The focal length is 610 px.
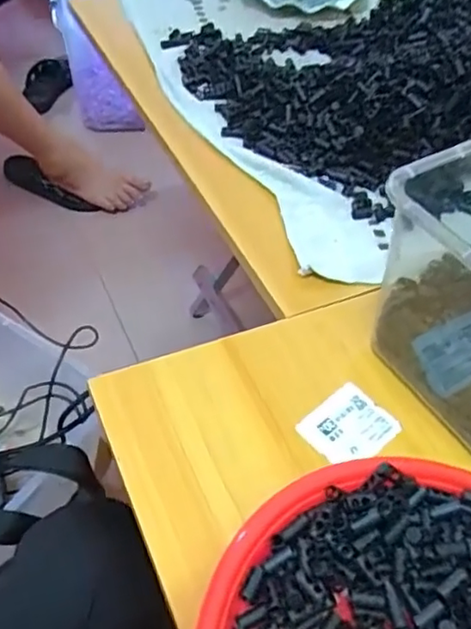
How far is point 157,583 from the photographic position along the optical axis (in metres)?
0.407

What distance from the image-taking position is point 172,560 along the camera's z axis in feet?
1.355

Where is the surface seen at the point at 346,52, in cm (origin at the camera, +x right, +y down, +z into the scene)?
(13.2, -31.0, 72.9)

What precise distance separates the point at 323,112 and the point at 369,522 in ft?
1.377

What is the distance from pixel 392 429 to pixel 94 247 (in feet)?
3.122

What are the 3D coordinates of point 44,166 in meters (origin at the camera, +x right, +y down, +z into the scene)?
(-0.383, -0.297, 1.214)

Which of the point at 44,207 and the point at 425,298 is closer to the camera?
the point at 425,298

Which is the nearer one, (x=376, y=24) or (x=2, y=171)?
(x=376, y=24)

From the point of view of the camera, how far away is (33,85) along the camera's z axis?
1.473 m

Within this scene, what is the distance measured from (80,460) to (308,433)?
0.229m

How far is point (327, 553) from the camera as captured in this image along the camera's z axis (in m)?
0.345

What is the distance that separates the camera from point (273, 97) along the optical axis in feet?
2.074

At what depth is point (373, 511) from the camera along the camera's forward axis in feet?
1.166

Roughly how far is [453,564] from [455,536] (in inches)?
0.73

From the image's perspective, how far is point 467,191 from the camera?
582 mm

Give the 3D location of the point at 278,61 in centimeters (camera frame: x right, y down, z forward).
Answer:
(5.0, -29.6, 71.7)

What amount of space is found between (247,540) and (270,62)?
1.837 ft

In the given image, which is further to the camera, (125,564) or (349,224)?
(349,224)

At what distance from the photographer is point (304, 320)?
482 mm

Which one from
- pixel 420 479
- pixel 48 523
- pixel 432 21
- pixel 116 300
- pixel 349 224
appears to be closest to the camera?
pixel 420 479

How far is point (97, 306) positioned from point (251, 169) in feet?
2.396

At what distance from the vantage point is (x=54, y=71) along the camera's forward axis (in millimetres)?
1473

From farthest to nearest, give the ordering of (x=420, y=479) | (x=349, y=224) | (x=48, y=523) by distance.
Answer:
(x=349, y=224), (x=48, y=523), (x=420, y=479)
